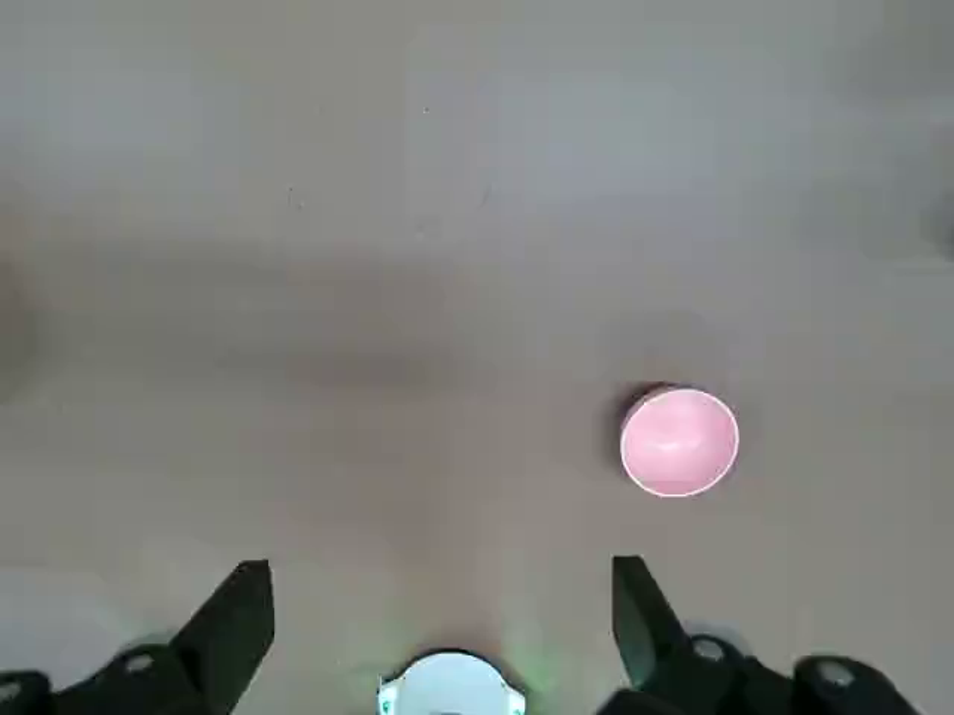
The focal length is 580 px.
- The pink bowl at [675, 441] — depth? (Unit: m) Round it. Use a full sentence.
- The distance between the lens and the pink bowl at [675, 441] is 0.64 meters.
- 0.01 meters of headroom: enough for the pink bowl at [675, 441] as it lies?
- no
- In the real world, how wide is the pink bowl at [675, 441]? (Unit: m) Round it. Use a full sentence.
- The span of the pink bowl at [675, 441] from edge to edge is 0.12 meters.
